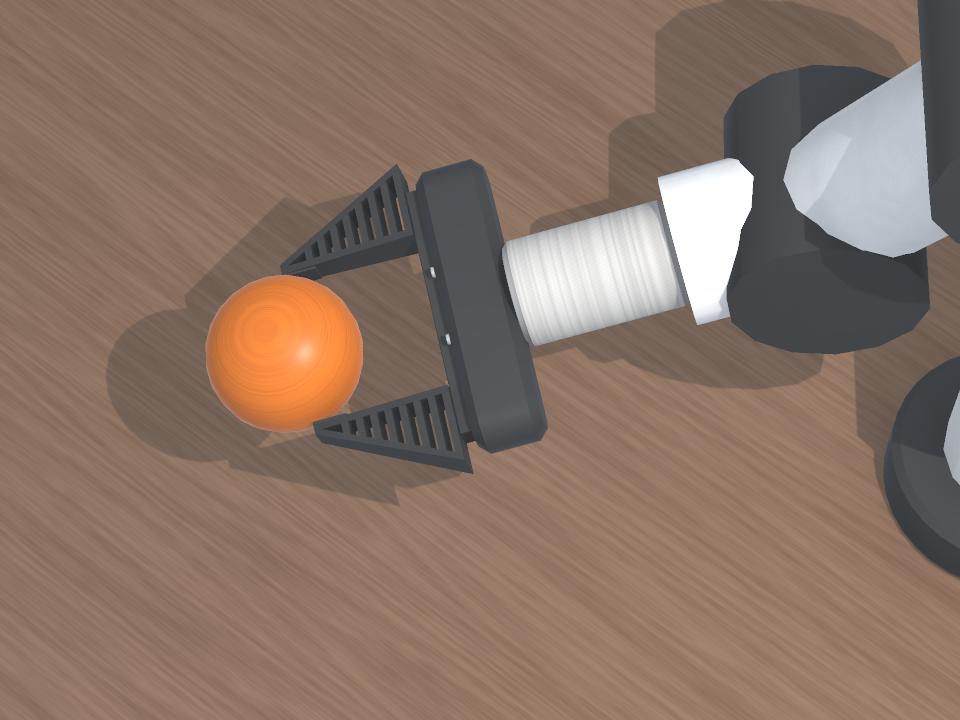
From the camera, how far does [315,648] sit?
1.358 metres

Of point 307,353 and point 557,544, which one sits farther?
point 557,544

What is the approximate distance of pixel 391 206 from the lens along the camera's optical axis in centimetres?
132.2

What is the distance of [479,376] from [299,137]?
27.4 centimetres

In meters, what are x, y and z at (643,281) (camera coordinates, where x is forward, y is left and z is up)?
(1.281, -0.074, 0.036)

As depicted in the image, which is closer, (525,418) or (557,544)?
(525,418)

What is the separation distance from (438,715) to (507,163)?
318mm

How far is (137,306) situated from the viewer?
1450mm

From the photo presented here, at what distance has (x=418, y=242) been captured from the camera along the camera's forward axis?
4.323 feet

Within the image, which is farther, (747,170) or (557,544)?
(557,544)

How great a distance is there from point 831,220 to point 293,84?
1.309 ft

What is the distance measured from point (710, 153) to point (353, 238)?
0.873 ft

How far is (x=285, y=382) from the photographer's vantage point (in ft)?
4.206

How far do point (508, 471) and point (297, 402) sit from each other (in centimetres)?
16.0

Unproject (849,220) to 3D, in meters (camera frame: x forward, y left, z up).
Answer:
(1.216, -0.159, 0.060)

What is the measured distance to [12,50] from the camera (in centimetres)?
152.8

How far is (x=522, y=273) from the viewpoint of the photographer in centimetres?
128.5

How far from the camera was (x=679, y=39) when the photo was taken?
5.069ft

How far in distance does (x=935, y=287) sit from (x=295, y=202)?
0.338 m

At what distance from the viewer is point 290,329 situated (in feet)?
4.210

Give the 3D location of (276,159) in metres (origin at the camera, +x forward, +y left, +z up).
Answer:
(1.498, 0.108, 0.107)
